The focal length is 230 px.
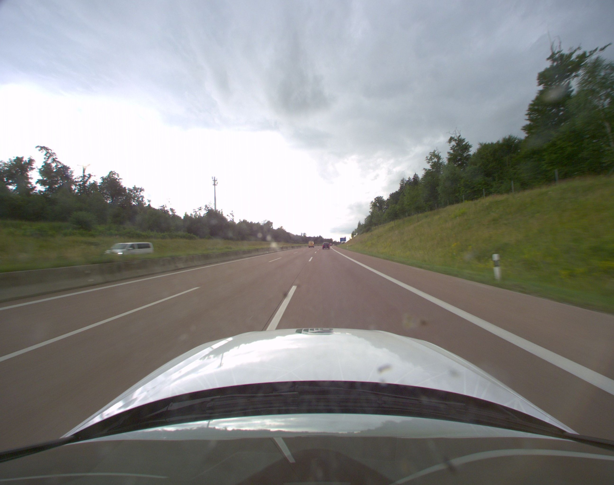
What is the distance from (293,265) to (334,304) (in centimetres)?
1028

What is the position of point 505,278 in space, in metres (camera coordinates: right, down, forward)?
(6.93, 1.33, 8.19)

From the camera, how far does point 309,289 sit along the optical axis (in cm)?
753

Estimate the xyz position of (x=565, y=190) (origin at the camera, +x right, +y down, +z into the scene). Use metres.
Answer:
(18.74, -3.65, 16.92)

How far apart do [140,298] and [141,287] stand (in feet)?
7.34

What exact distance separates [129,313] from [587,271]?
551 inches

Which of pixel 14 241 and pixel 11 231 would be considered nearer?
pixel 14 241

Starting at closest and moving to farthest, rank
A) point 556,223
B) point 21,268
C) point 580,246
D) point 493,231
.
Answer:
point 21,268
point 580,246
point 556,223
point 493,231

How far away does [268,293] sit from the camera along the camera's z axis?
718 cm

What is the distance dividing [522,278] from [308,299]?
8947mm

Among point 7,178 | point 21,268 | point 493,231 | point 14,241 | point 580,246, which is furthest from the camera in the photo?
point 7,178

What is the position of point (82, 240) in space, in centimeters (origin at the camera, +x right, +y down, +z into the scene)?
(-3565, -18, 3572)

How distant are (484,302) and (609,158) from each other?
23.8 metres

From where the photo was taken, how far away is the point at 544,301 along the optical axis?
5608 millimetres

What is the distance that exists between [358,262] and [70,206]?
250ft

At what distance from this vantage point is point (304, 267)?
14.6 m

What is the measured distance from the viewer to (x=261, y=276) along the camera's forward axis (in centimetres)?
1100

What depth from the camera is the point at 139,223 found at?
64613 millimetres

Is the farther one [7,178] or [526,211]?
[7,178]

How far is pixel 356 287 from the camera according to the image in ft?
25.9

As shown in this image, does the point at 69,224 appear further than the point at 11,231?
Yes

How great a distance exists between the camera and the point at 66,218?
56452mm

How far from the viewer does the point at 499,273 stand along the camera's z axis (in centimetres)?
1023
